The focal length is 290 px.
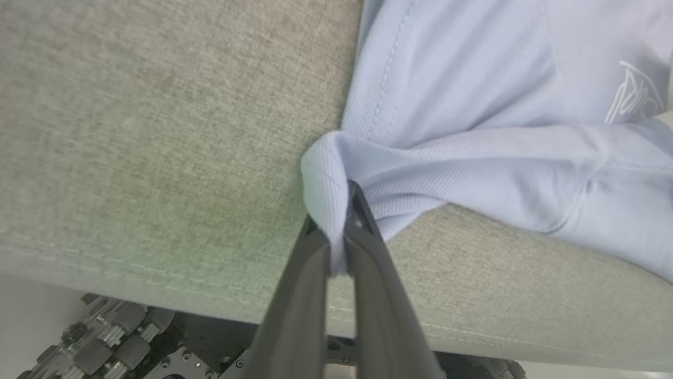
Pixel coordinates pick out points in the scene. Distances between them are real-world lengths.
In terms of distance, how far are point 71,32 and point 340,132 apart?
0.078 meters

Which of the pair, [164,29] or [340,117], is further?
[340,117]

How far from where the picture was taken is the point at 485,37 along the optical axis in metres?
0.102

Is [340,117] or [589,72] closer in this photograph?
[340,117]

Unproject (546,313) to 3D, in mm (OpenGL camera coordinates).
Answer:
(115, -68, -162)

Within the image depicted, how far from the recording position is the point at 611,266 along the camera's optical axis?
0.170m

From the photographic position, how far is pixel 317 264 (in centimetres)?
7.2

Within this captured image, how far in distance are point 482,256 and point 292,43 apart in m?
0.120

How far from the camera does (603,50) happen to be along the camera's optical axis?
131 mm

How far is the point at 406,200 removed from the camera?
108 millimetres

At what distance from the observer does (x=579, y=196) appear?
133 mm

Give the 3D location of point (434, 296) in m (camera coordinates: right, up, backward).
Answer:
(0.043, -0.047, -0.133)

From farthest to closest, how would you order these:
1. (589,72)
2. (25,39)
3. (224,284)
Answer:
(589,72) → (224,284) → (25,39)

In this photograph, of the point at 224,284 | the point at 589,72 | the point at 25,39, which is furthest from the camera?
the point at 589,72

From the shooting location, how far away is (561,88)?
0.399ft

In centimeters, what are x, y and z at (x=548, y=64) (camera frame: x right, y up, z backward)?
(8.8, 5.2, -11.6)

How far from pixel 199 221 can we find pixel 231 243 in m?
0.013

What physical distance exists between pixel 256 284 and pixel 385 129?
7.1 cm

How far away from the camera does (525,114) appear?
115 millimetres

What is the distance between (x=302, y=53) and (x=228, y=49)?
0.022m

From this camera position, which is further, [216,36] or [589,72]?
[589,72]

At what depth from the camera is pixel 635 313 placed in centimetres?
20.0
